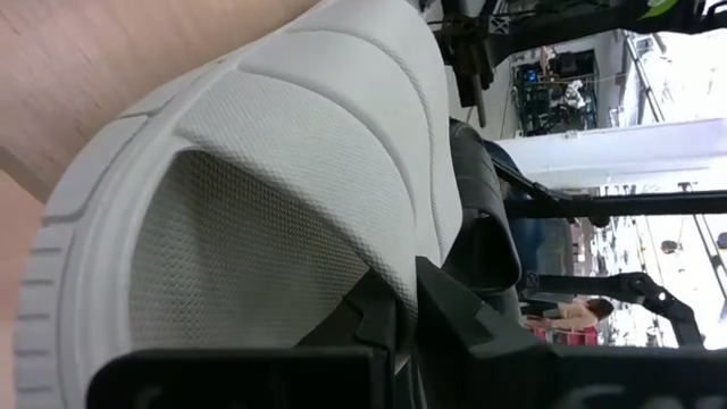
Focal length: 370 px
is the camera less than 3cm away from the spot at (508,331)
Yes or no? No
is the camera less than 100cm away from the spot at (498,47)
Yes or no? Yes
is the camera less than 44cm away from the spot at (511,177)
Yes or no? No
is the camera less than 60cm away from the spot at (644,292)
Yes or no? No
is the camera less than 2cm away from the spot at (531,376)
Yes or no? No
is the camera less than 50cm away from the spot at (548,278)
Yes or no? No
